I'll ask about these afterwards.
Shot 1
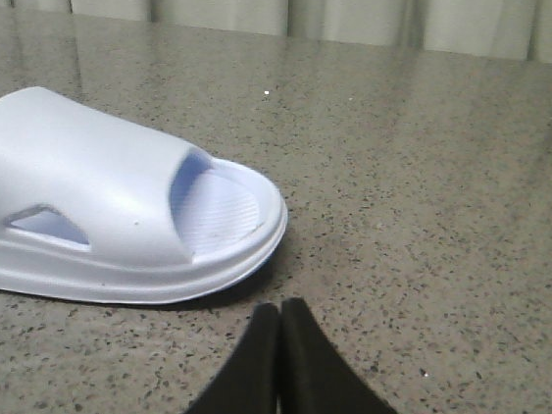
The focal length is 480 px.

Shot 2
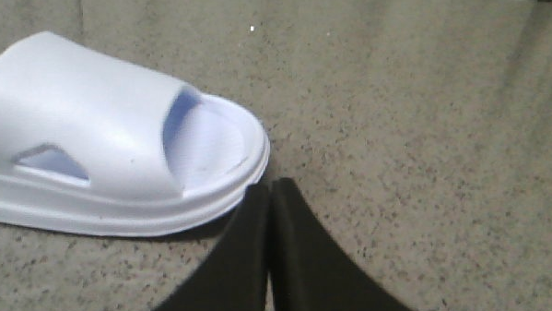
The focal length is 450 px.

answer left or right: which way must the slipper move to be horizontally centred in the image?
right
